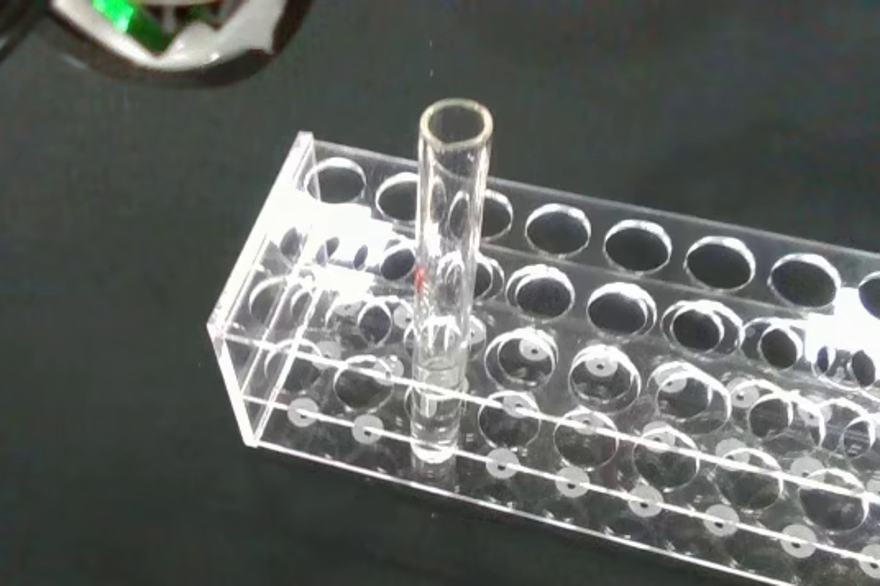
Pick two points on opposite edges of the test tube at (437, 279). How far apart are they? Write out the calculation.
Actual size ≈ 1.6 cm
Opposite edges: (414, 279), (473, 281)
Size in pixels = √((473 − 414)² + (281 − 279)²) = 59 px
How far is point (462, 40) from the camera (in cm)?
45.0
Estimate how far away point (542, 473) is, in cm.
32.6
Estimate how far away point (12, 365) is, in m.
0.373
